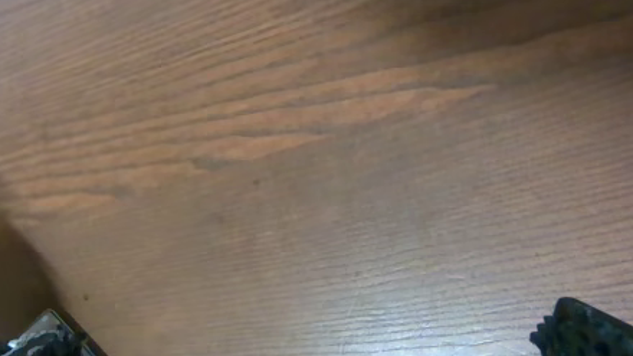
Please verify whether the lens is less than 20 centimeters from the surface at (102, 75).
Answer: no
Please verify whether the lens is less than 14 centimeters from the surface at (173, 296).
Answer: no
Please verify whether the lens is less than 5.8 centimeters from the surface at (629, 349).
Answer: no
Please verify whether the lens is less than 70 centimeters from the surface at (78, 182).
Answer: yes
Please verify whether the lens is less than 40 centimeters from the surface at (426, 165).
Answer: yes
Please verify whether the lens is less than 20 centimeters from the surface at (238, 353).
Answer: no
